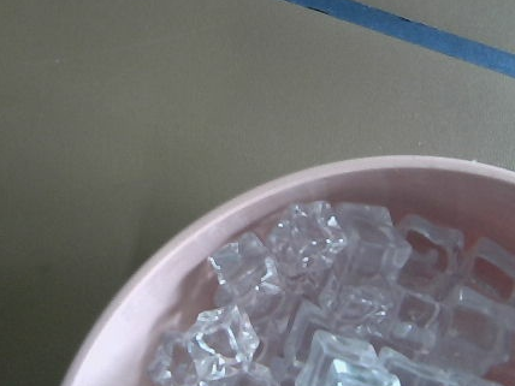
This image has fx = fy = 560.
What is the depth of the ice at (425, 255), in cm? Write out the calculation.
Physical size: about 2.5 cm
Edge pixels: (414, 289), (436, 225)
Apparent size = sqrt((436 - 414)^2 + (289 - 225)^2) = 68 px
Depth = focal length * physical size / apparent size = 560 * 2.5 / 68 = 20.6 cm
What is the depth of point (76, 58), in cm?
25.4
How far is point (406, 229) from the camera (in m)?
0.205
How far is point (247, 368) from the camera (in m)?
0.195
